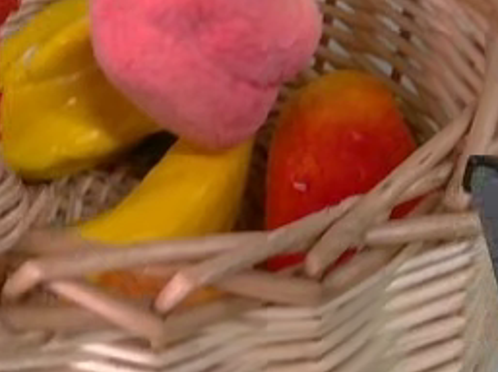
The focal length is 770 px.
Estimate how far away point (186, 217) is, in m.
0.225
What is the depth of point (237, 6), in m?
0.209
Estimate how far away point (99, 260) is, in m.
0.134
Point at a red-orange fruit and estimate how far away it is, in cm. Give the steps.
Location: (338, 144)
Endpoints: (265, 167), (401, 111)
Size in the image = √((401 - 265)² + (167 - 111)²) = 147 px
Real size ≈ 4.6 cm
Depth = focal length × real size / size in the image = 770 × 4.6 / 147 = 24.1 cm
